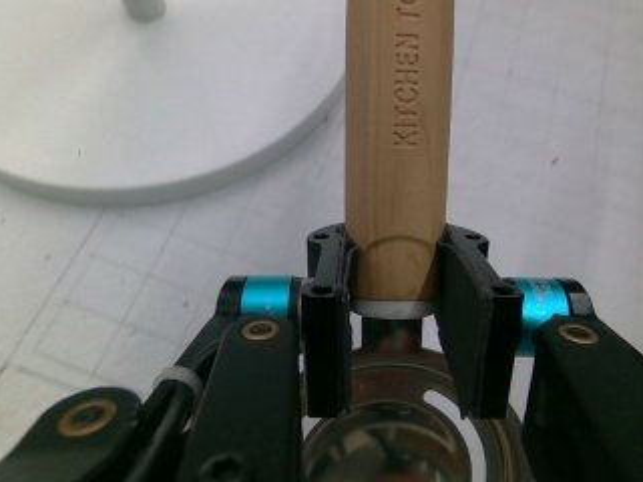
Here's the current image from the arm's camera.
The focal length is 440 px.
**The spot at (183, 211) is how far from the camera?
A. 16.0 inches B. 7.3 inches**
B. 7.3 inches

**In this picture, how far from the camera is the spot at (157, 246)?
A. 4.9 inches B. 7.1 inches C. 10.2 inches**
B. 7.1 inches

**Is the camera more than 20 inches away from the spot at (171, 197)?
A. Yes B. No**
B. No

**distance camera the spot at (386, 101)
A. 3.4 inches B. 7.1 inches C. 0.8 inches D. 1.7 inches**
A. 3.4 inches

**Next: the spot at (368, 254) or the spot at (93, 53), which is closer to the camera?
A. the spot at (93, 53) B. the spot at (368, 254)**
B. the spot at (368, 254)

**What is the direct line distance between the spot at (386, 101) and the spot at (93, 53)?
A. 11.2 inches B. 7.0 inches**
B. 7.0 inches

